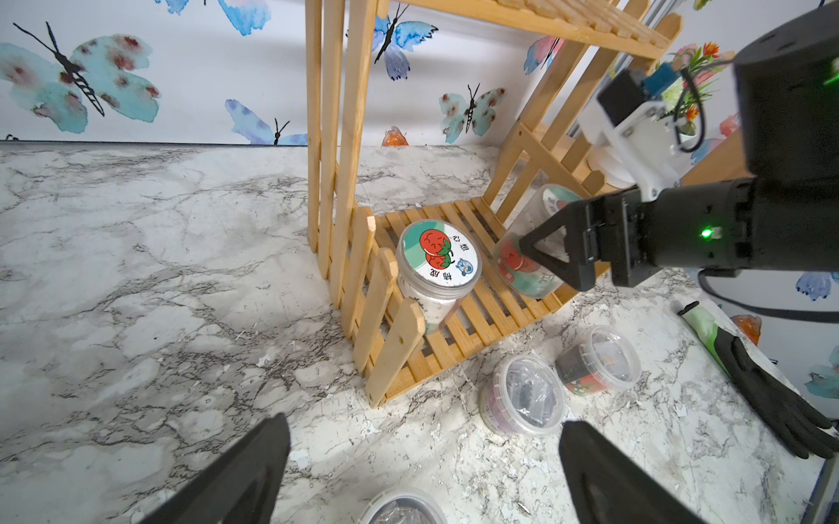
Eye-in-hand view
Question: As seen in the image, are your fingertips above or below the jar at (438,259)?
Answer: In the image, the fingertips are below the jar at (438,259).

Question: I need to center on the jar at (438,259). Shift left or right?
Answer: right

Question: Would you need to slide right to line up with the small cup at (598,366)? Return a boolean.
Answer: true

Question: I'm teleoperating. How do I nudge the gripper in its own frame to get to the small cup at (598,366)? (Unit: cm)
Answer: Shift 18.8 centimetres right, 14.4 centimetres down and 17.5 centimetres forward.

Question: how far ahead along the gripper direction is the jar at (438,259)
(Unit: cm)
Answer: Around 18.3 centimetres forward.

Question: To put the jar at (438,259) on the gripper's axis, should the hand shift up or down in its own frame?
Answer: For pointing at the jar at (438,259), the required vertical shift in the gripper's frame is down.

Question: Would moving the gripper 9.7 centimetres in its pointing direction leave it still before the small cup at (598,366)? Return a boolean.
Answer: true

